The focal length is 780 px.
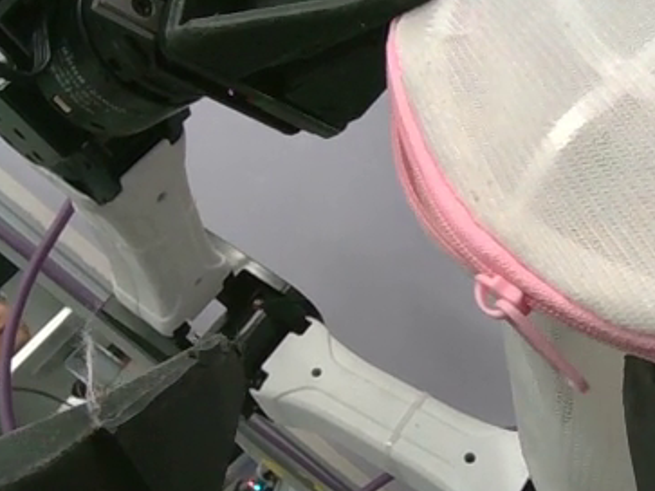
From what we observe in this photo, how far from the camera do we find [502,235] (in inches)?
5.01

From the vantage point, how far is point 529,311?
0.127 meters

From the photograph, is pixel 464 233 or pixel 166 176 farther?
pixel 166 176

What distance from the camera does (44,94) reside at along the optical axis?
324mm

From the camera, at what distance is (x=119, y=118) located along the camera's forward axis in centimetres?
31.6

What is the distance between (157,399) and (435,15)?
0.095 meters

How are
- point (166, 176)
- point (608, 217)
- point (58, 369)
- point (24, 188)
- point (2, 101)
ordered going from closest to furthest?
1. point (608, 217)
2. point (2, 101)
3. point (166, 176)
4. point (24, 188)
5. point (58, 369)

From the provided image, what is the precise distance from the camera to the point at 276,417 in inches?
21.19

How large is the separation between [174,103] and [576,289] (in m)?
0.210

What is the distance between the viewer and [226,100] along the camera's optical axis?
0.235m

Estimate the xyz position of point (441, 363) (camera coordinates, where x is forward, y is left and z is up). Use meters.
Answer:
(0.763, -0.113, -0.116)

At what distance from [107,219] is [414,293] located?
0.378 meters

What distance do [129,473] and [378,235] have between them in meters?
0.632

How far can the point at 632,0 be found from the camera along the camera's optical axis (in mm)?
133

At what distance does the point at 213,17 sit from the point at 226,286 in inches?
14.26

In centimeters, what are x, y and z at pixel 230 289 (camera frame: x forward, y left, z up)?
(56.3, 6.4, -3.1)

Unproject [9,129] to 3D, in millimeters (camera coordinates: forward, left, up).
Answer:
(371, 135, 50)

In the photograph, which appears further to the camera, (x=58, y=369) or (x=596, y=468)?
(x=58, y=369)

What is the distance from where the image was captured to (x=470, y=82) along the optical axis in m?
0.146

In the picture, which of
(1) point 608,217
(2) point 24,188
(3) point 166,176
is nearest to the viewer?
(1) point 608,217

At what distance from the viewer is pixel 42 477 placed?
0.086 m
